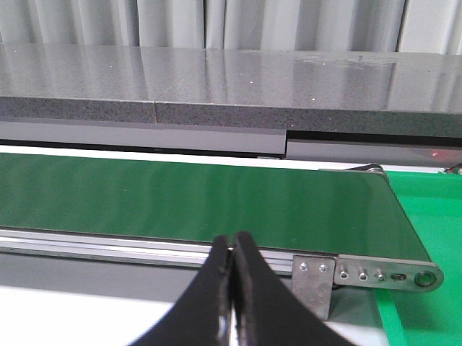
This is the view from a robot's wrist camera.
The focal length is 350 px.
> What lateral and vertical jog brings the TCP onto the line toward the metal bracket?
right by 6.6 cm; down by 11.7 cm
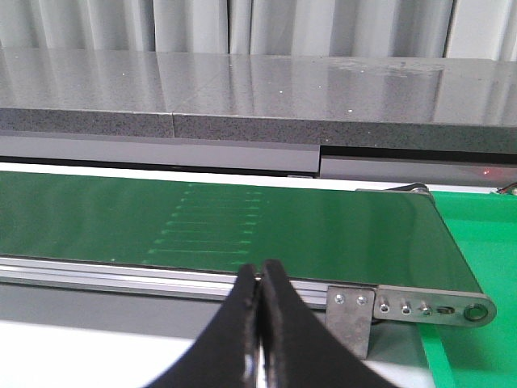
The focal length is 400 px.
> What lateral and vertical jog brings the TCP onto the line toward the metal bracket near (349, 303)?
right by 6.5 cm; down by 11.5 cm
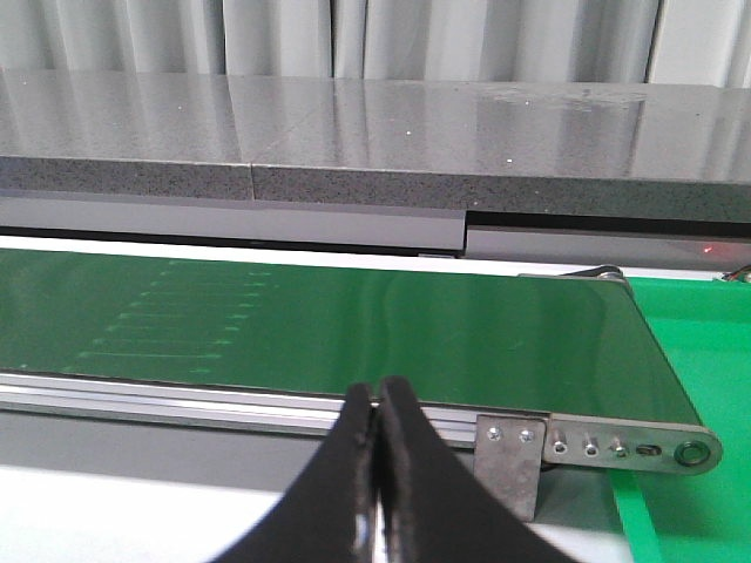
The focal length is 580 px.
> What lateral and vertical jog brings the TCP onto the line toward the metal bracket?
right by 6.6 cm; down by 11.6 cm
